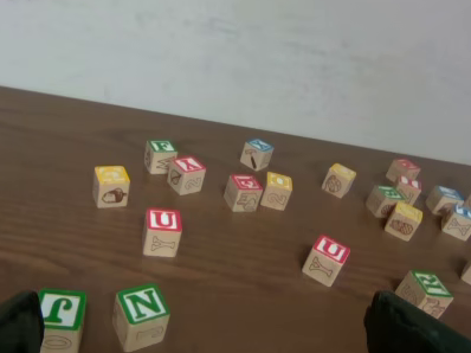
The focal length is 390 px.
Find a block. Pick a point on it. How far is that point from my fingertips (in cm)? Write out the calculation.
Where the fingertips would meet: at (197, 313), depth: about 9.5 cm
Block: at (142, 312), depth: about 25.5 cm
Forward = object depth - fingertip depth = 25.5 - 9.5 = 16.0 cm
Right of the fingertips: about -3.8 cm
Down from the fingertips: about 5.5 cm
Distance = sqrt(forward^2 + right^2 + down^2) = sqrt(16.0^2 + (-3.8)^2 + 5.5^2) = 17.3 cm
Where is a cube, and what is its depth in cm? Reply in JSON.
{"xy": [420, 289], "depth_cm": 33.8}
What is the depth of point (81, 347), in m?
0.257
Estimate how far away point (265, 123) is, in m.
0.640
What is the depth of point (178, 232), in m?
0.332
